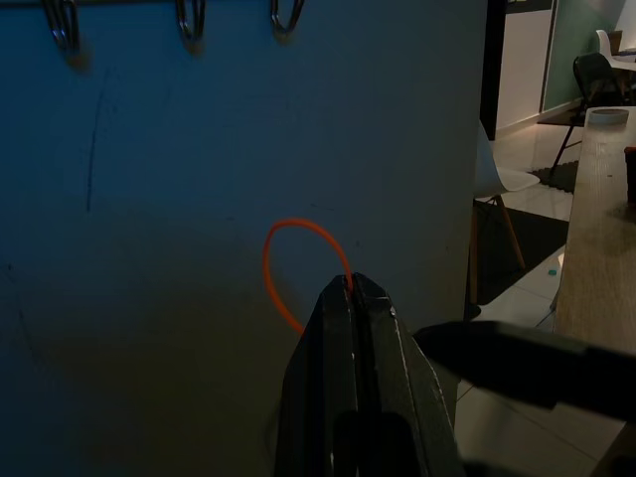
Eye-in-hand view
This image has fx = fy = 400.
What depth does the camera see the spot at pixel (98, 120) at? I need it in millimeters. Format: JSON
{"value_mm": 169}

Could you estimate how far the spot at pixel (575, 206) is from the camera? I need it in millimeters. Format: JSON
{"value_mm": 600}

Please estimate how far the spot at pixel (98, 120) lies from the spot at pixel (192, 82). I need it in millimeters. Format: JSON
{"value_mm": 47}

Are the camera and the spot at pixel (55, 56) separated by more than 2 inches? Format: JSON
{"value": true}

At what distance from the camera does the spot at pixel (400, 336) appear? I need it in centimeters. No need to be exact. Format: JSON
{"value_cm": 8}

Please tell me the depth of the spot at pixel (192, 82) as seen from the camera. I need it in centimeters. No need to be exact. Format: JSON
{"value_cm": 19}

